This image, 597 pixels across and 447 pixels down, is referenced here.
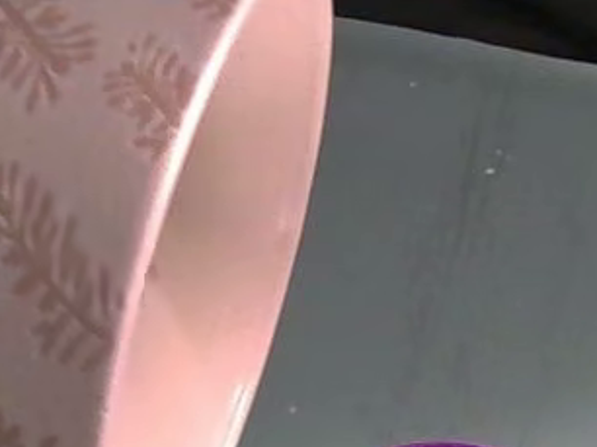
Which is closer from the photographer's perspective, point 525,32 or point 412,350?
point 412,350

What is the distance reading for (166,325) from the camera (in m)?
0.207

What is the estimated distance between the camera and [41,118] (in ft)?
0.323

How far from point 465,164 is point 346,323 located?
23.4 cm

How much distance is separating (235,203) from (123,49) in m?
0.111

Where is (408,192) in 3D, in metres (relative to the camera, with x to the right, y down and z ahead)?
(0.125, -0.035, 0.861)

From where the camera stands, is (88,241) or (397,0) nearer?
(88,241)

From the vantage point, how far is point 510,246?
832 mm

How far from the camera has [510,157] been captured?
87.6 centimetres

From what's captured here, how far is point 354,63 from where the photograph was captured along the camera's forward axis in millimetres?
931

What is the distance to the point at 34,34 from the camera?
4.16 inches

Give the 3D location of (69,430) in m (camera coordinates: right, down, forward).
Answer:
(-0.027, 0.024, 0.093)

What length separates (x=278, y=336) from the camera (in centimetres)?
80.0

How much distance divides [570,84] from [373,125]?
250 mm

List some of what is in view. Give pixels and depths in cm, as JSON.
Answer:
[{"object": "leaf-patterned bowl", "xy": [6, 254], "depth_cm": 9.6}]

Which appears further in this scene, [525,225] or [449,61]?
[449,61]

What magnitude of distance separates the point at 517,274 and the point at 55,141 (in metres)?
0.774

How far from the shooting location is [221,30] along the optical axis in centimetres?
10.0
